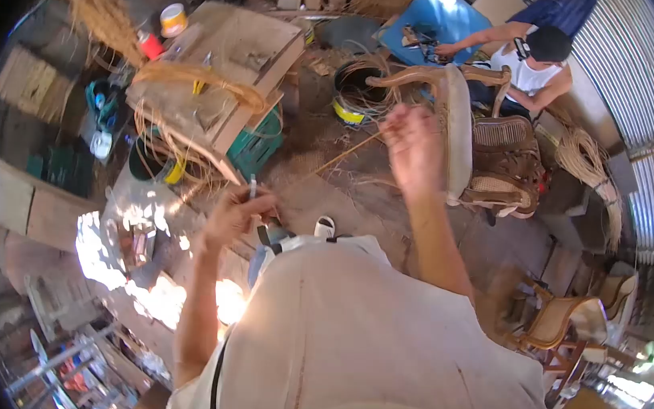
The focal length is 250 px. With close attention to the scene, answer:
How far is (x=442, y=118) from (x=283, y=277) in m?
0.847

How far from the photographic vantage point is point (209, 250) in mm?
336

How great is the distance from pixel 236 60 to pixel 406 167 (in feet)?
2.064

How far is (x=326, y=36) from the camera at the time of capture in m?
1.502

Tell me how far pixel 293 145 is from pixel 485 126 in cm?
115.9

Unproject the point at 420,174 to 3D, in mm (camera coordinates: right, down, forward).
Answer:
(133, -43, 333)

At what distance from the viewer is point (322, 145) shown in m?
1.444

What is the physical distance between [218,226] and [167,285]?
57.44 inches

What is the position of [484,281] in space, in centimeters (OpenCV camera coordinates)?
(114.2, 55.1, 146.6)

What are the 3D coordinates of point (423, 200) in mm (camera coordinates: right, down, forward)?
(141, -7, 342)

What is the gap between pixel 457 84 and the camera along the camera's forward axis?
822mm

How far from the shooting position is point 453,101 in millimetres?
816

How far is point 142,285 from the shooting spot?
53.90 inches

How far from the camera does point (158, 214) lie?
1351mm

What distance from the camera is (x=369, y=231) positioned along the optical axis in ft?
4.713

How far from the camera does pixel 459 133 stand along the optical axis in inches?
31.78
